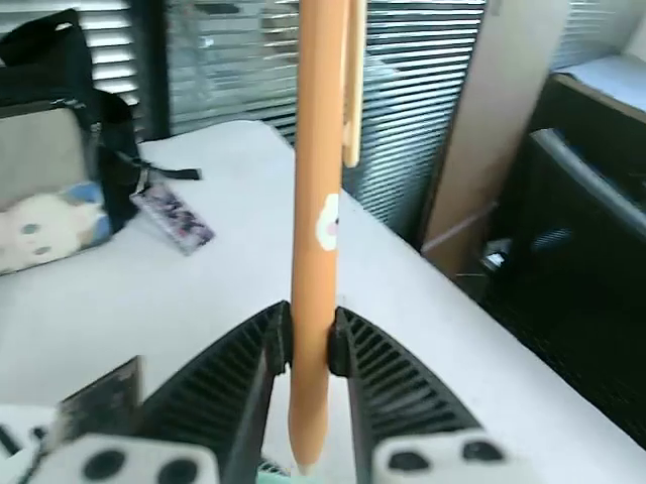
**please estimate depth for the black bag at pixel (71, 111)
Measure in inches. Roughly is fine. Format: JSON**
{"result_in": 16}

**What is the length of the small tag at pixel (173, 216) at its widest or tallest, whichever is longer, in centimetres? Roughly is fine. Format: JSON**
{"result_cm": 10}

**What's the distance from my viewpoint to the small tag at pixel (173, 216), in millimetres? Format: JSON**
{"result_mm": 557}

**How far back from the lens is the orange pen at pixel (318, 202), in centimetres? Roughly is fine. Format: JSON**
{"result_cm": 12}

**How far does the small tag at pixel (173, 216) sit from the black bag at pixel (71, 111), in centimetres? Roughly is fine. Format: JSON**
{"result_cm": 17}

